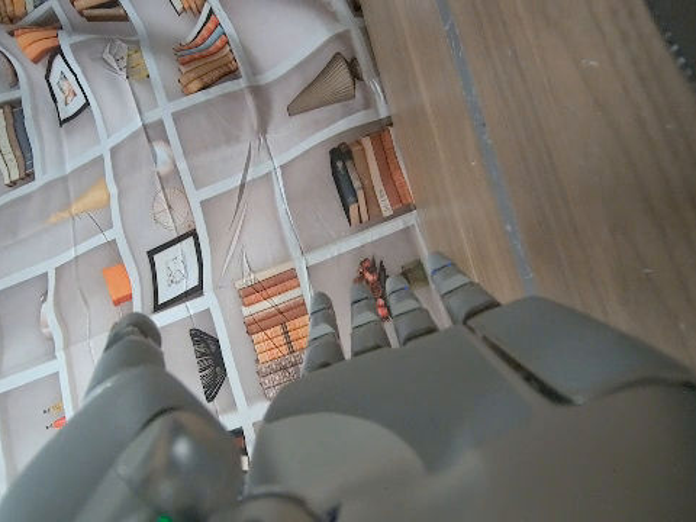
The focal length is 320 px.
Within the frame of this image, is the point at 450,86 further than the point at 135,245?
No

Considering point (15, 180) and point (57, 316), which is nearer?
point (57, 316)

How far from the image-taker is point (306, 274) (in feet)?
1.717

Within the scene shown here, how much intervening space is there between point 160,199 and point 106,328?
0.755 ft

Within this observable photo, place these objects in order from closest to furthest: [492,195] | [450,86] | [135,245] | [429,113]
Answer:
[492,195]
[450,86]
[429,113]
[135,245]

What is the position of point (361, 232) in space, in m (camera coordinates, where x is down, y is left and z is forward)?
(-0.042, -0.019, 0.531)

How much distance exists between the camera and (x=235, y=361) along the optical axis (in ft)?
1.679

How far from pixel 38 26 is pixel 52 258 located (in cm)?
44.0

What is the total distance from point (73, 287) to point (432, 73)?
652mm

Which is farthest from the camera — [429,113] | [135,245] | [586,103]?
[135,245]

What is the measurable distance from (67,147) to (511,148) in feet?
2.501

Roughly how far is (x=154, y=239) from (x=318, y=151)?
0.323 metres

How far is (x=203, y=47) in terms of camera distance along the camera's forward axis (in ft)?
1.953

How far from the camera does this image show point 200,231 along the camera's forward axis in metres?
0.547

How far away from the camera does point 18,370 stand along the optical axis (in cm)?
52.8

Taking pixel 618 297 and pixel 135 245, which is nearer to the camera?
pixel 618 297

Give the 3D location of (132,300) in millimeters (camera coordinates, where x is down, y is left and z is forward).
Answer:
(65, 382, 533)

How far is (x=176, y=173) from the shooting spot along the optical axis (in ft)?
1.791

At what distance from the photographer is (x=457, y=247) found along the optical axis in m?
0.376

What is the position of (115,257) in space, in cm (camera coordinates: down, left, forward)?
(-0.6, 41.7, 53.7)

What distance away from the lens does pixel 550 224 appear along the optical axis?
20.5 cm

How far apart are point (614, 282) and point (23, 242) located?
0.850 m

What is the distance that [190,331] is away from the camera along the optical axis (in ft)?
1.704
